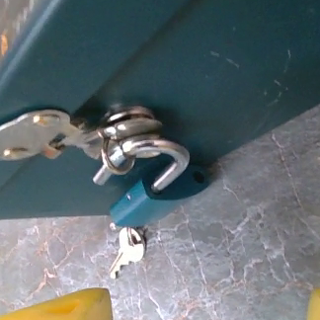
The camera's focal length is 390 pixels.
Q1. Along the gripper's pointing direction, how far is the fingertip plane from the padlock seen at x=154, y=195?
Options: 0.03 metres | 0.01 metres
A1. 0.03 metres

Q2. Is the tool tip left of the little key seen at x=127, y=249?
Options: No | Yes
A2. No

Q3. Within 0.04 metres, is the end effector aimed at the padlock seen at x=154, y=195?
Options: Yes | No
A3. Yes

